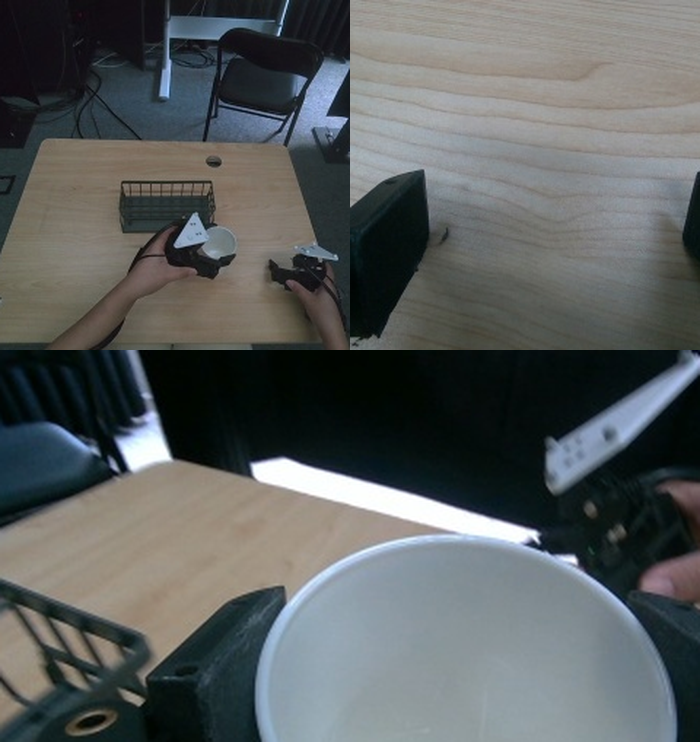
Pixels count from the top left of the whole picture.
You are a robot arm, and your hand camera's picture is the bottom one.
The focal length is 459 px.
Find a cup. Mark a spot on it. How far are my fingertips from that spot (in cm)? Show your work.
Where the fingertips would meet: pixel (450, 633), depth ~ 11.4 cm
Cup: pixel (460, 698), depth ~ 12.5 cm
Forward = object depth - fingertip depth = 12.5 - 11.4 = 1.1 cm
Right of the fingertips ~ 0.4 cm
Down from the fingertips ~ 1.9 cm
Distance = sqrt(forward**2 + right**2 + down**2) = sqrt(1.1**2 + 0.4**2 + 1.9**2) = 2.2 cm
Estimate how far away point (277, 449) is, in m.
1.435
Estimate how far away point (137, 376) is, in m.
1.948
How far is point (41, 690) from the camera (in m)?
0.271
